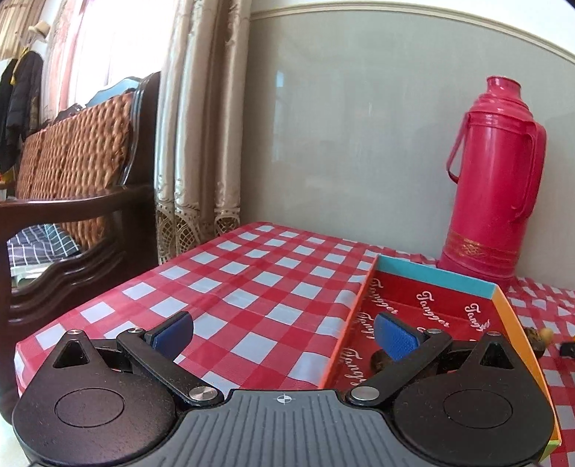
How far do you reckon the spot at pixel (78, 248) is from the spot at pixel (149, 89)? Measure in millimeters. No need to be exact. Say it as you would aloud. Four hundred eighty millimetres
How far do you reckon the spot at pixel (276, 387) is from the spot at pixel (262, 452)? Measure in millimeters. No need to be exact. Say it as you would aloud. One hundred sixty-six millimetres
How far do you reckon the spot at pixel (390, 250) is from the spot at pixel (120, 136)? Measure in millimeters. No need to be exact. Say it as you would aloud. Seven hundred twenty millimetres
